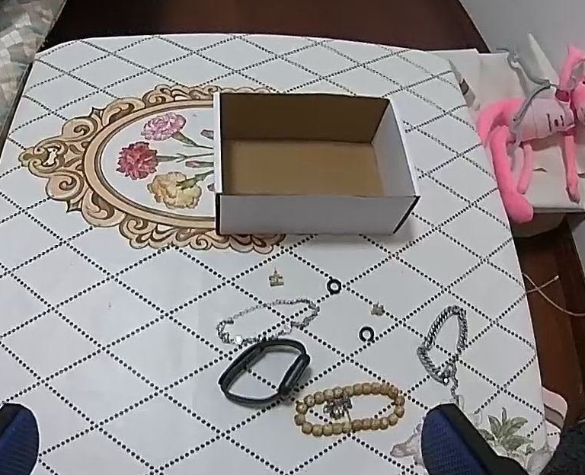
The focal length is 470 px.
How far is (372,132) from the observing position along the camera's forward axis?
499mm

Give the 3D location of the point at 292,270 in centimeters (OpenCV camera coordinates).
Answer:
(0.1, 3.1, 43.2)

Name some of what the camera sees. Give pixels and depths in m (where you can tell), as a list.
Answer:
- open white cardboard box [312,165]: 0.488 m
- thin silver chain [269,317]
- thick silver chain [442,345]
- table [86,439]: 0.333 m
- black band [265,371]
- wooden bead bracelet [349,409]

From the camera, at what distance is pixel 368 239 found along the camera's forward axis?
0.460 m

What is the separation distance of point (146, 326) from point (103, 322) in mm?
39

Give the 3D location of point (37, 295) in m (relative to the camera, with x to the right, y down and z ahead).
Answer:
(-0.233, 0.052, 0.381)

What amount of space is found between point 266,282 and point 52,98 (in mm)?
340

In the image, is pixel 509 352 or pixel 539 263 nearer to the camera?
pixel 509 352

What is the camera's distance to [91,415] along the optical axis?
0.343 m

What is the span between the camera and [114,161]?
0.459m

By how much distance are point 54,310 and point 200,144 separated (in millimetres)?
228

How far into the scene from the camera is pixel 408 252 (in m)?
0.460

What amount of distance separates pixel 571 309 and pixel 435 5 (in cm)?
111.0

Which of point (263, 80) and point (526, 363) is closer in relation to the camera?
point (526, 363)

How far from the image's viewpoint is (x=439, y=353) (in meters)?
0.416

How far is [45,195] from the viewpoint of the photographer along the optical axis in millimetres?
430

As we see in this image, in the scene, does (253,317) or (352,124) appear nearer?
(253,317)

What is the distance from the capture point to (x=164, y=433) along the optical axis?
13.69 inches
